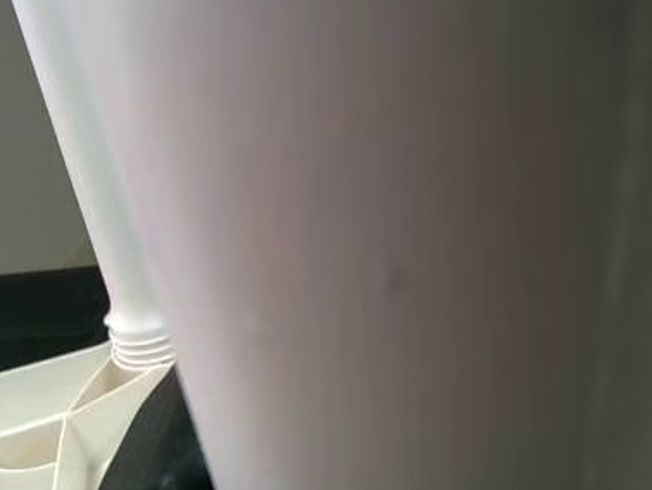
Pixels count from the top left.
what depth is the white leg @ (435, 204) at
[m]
about 0.045m
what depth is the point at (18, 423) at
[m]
about 0.336m
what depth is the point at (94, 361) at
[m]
about 0.340m
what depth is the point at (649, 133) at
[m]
about 0.042m
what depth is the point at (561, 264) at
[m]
about 0.046m
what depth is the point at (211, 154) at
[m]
about 0.050m
